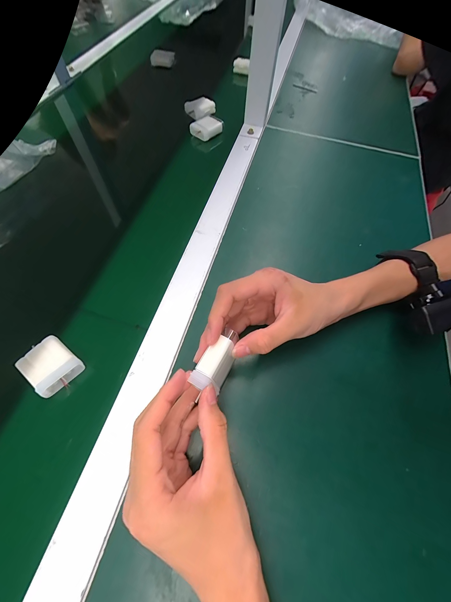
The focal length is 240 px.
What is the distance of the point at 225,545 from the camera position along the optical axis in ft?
0.492

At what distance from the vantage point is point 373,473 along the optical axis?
0.227 m

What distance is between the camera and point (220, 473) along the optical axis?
16.4cm

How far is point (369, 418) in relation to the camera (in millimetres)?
248

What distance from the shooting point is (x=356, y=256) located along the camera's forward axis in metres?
0.339

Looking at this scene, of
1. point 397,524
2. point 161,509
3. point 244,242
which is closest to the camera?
point 161,509

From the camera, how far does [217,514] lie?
0.503 feet

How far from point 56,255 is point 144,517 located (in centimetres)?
114.7

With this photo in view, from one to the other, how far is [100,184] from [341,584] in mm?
916

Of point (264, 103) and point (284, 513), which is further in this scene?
point (264, 103)

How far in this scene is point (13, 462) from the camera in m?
0.249

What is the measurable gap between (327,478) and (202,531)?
133mm

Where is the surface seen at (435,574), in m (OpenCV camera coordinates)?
(0.171, 0.222, 0.197)

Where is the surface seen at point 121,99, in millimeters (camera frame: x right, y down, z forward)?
(-410, -791, 956)

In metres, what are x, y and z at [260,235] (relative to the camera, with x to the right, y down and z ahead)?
(0.049, -0.094, 0.346)

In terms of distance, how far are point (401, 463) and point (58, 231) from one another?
1.192 meters

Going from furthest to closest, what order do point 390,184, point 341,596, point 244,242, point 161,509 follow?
point 390,184, point 244,242, point 341,596, point 161,509

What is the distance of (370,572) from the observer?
194mm

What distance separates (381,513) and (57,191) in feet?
4.189

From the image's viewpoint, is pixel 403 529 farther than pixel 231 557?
Yes

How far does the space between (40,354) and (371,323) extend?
36.3 cm

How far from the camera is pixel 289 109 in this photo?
1.764 ft
